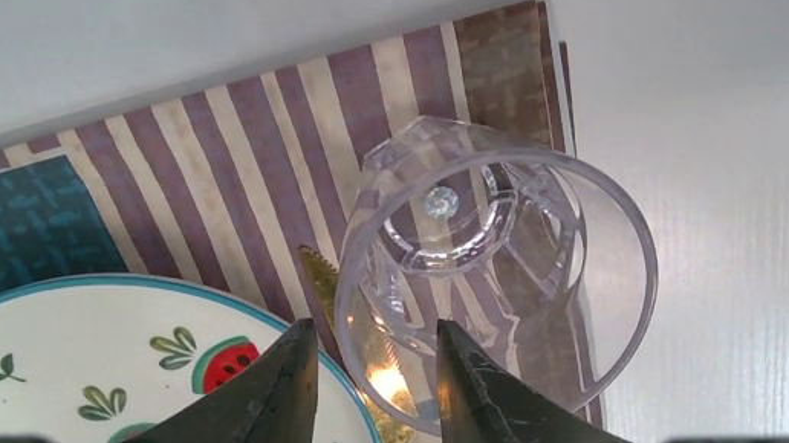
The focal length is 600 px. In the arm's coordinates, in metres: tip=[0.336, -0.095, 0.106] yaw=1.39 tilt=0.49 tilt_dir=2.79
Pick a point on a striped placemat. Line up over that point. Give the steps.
Striped placemat: pixel (204, 187)
Going straight down, the gripper lands at: (356, 220)
Offset right in the image ≈ -0.057 m
Offset up in the image ≈ 0.015 m
Image right, in the arm's axes = (cos(yaw), sin(yaw)) = (cos(1.39), sin(1.39)) = (0.180, 0.984)
Image up, in the arm's axes = (-sin(yaw), cos(yaw)) = (-0.984, 0.180)
Move = offset right × image right + offset up × image up = -0.057 × (0.180, 0.984) + 0.015 × (-0.984, 0.180) = (-0.025, -0.053) m
Target = tip + move = (0.336, -0.095) + (-0.025, -0.053) = (0.311, -0.148) m
Length of the move = √((-0.025)² + (-0.053)²) = 0.059 m
Lined up already (within 0.02 m)? 0.059 ≥ 0.02, so no
